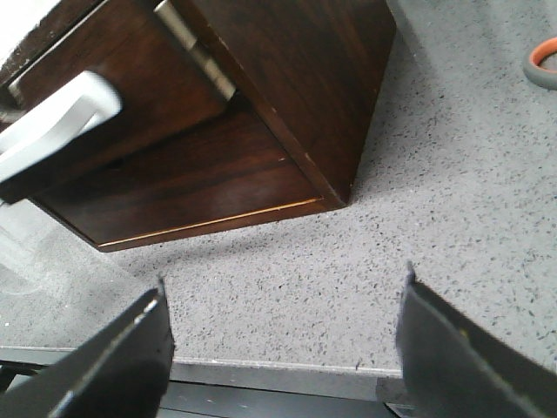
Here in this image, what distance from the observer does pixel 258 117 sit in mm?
269

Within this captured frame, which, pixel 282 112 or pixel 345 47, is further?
pixel 345 47

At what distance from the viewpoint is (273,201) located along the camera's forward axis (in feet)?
1.10

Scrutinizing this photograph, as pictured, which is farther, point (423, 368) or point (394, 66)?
point (394, 66)

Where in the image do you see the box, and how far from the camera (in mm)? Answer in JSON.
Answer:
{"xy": [52, 131], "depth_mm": 250}

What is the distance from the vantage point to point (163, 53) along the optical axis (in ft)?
0.80

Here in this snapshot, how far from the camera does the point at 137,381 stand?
0.09m

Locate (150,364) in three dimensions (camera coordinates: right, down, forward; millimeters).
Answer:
(-31, 39, 101)

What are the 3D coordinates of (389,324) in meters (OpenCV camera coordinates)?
(0.058, 0.067, 0.230)

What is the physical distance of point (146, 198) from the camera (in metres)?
0.39

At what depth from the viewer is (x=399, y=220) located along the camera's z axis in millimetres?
275

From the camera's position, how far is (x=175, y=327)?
33.7 cm

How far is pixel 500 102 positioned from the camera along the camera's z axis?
0.963 ft

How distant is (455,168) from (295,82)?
11.9 centimetres

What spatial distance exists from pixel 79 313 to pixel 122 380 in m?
0.41

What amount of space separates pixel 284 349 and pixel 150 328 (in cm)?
17.3

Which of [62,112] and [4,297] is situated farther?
[4,297]

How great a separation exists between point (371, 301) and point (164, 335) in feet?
0.52
